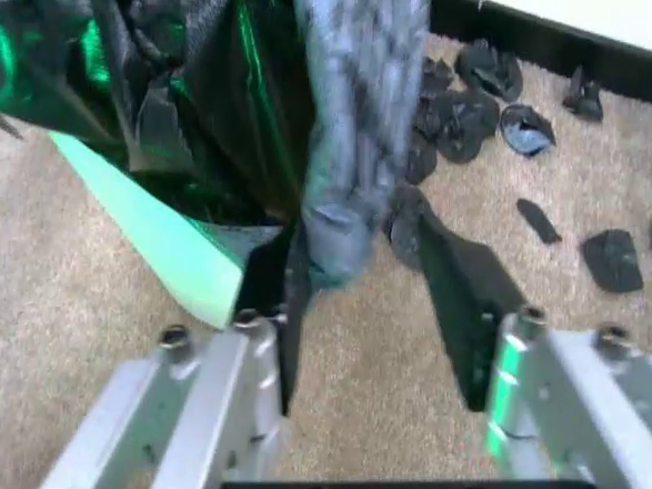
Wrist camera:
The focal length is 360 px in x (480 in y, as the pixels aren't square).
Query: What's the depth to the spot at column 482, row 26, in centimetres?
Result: 50.4 centimetres
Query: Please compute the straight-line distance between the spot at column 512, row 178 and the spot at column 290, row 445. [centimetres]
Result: 34.8 centimetres
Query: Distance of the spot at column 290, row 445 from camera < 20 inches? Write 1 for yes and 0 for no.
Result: 1
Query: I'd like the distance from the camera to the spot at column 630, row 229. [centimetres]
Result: 42.6 centimetres
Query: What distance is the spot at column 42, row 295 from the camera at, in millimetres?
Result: 354 millimetres
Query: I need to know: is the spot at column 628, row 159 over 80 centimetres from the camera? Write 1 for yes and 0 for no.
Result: 0
